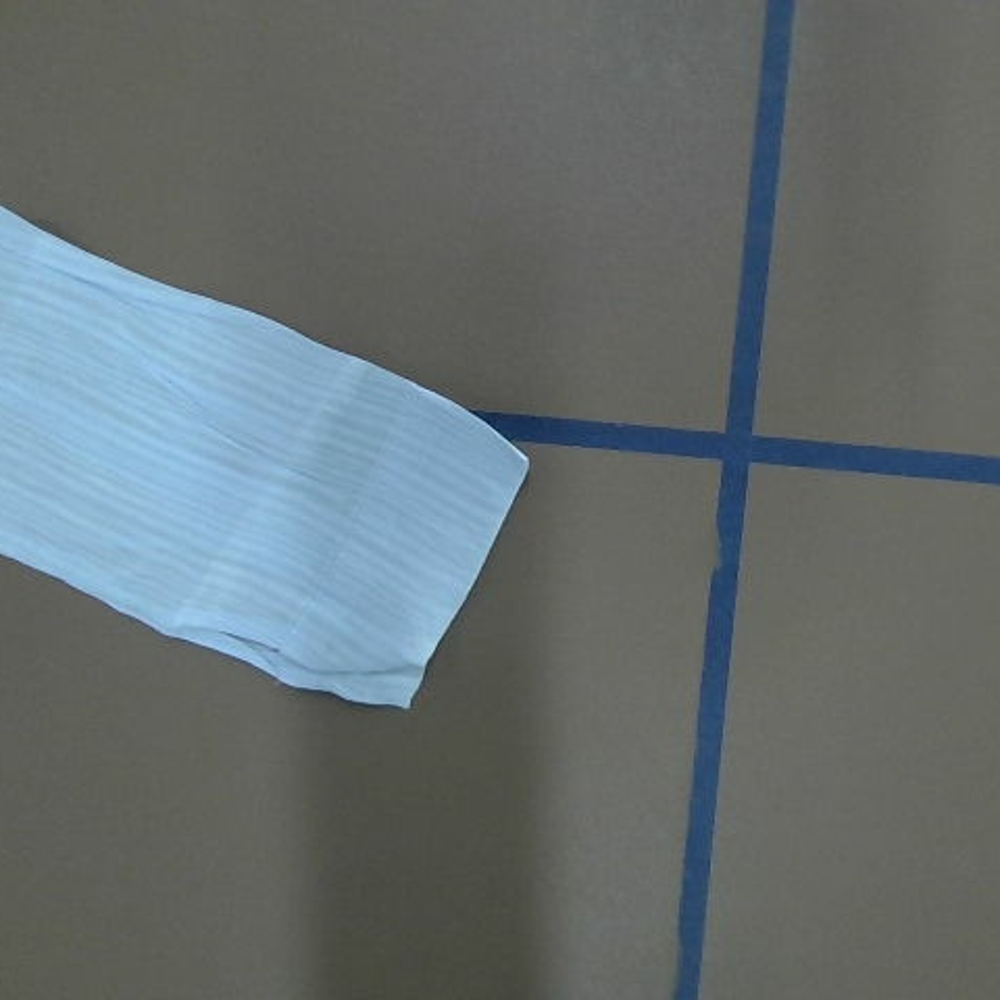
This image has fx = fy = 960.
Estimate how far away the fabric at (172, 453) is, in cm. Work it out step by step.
Real size ≈ 11.9 cm
Endpoints: (107, 603), (236, 309)
Size in the image = √((236 - 107)² + (603 - 309)²) = 321 px
Depth = focal length · real size / size in the image = 960 · 11.9 / 321 = 35.6 cm
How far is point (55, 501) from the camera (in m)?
0.359
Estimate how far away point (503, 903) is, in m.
0.356
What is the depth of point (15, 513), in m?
0.358
